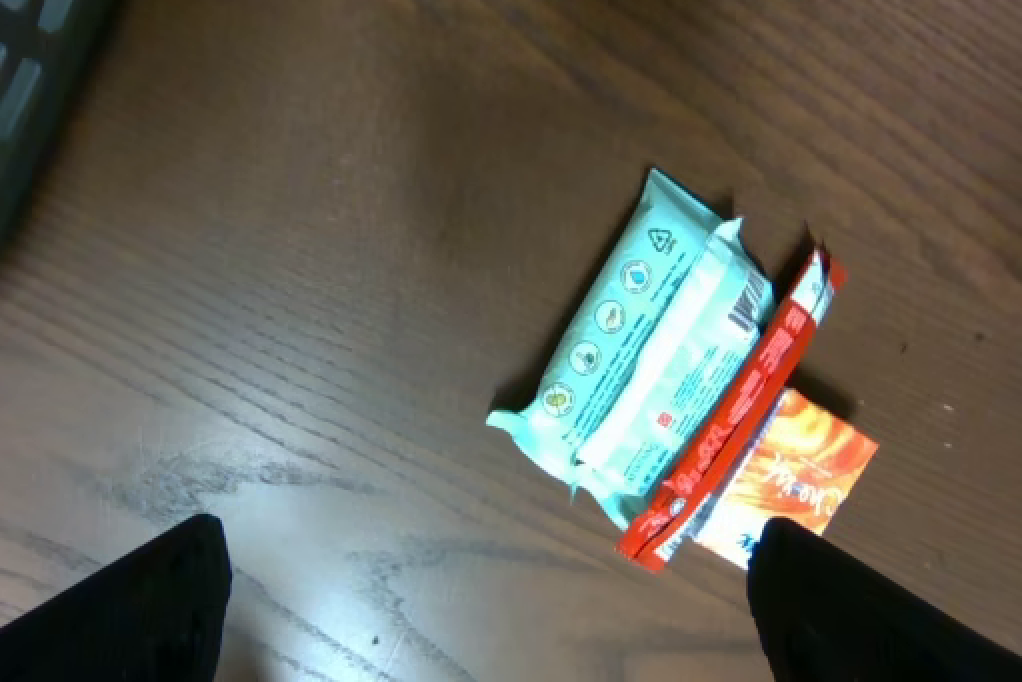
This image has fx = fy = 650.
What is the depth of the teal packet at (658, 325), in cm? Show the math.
Physical span ≈ 12.3 cm
Opposite edges: (558, 477), (727, 222)
Span in the image = √((727 - 558)² + (477 - 222)²) = 306 px
Distance = focal length × physical span / span in the image = 650 × 12.3 / 306 = 26.1 cm
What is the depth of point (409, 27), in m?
0.253
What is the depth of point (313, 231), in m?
0.257
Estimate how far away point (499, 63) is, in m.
0.259
